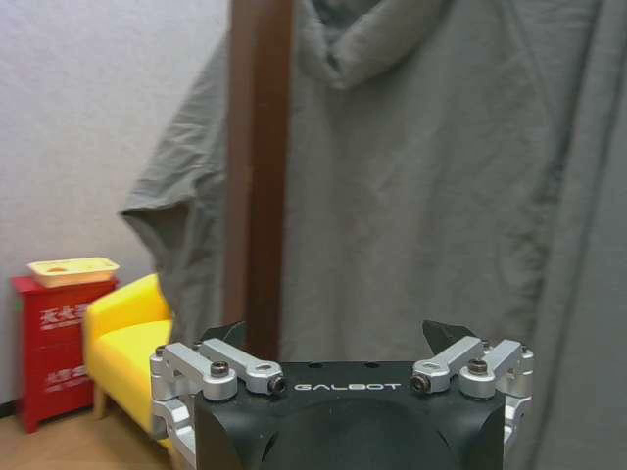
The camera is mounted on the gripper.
Operator: I want the one farther from the camera, pixel (115,143) or pixel (20,111).
Robot: For pixel (115,143) versus pixel (20,111), the deeper object is pixel (115,143).
Operator: I want the one farther from the camera, pixel (541,196) or pixel (95,29).
Robot: For pixel (541,196) versus pixel (95,29), the deeper object is pixel (95,29).
Operator: Guess how far pixel (63,73) is from the lens.
Robot: Pixel (63,73) has a depth from the camera of 1.51 meters.
Operator: Along the viewing direction, how far away is pixel (123,29)?
Robot: Seen from the camera, pixel (123,29) lies at a depth of 1.63 meters.
Operator: Tell me how far into the scene pixel (75,276) sits, measured from the camera.
Robot: Pixel (75,276) is at a depth of 1.50 meters.
Operator: So how far is pixel (541,196) from pixel (95,29)?
Robot: Straight-line distance, pixel (541,196) to pixel (95,29): 1.87 meters.
